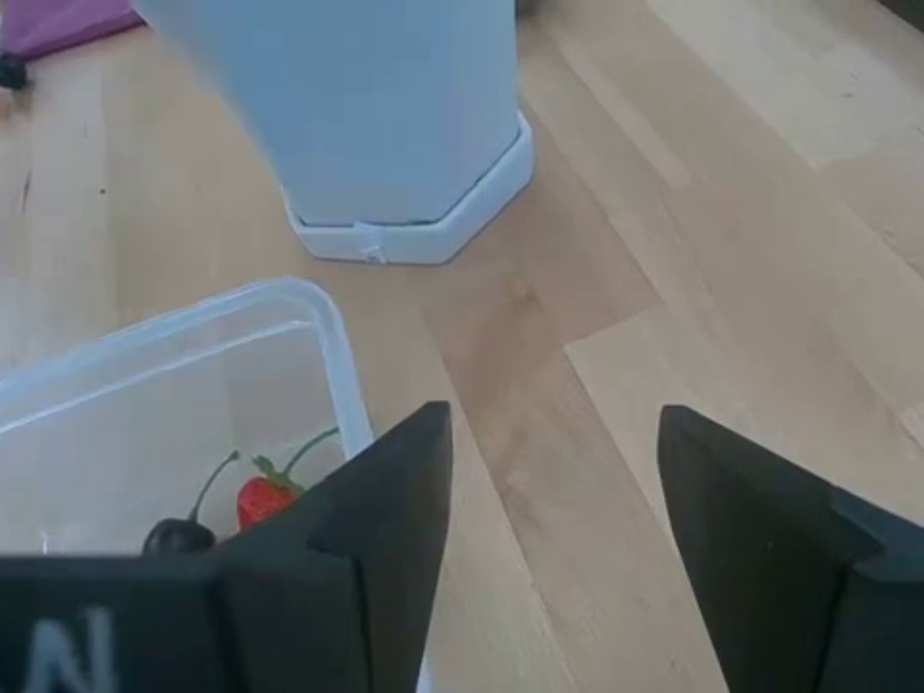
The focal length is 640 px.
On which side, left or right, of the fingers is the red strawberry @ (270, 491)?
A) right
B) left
B
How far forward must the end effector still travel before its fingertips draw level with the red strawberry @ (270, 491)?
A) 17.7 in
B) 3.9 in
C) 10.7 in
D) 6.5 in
B
